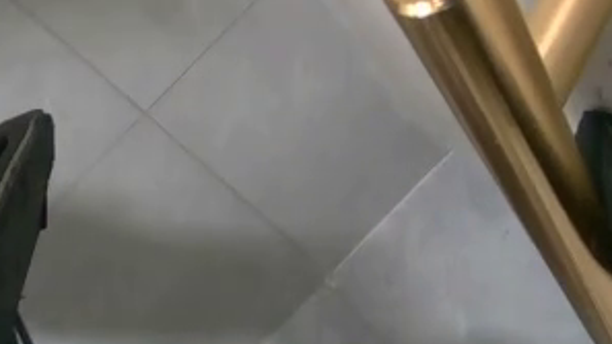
Would point (85, 194) be farther from the viewpoint than point (400, 338)? Yes or no?
No
Determine whether point (227, 33) is positioned farther from the camera than point (444, 233). Yes or no?
No
Camera distance of point (231, 174)? Give it in mm.
718 millimetres
the depth at point (394, 194)? Give it in mm.
847 millimetres
Find the distance between point (448, 336) and the camera. Give it in mm.
792 millimetres
If I drew a straight line from point (394, 194) to point (400, 338), how long would it be? Give it in mm.
175 millimetres
Kindly provide the distance between point (448, 336) and point (227, 33). Give it in mm.
433 millimetres
Give me the direct distance from point (444, 233) to point (231, 174). Give it in mm.
289 millimetres
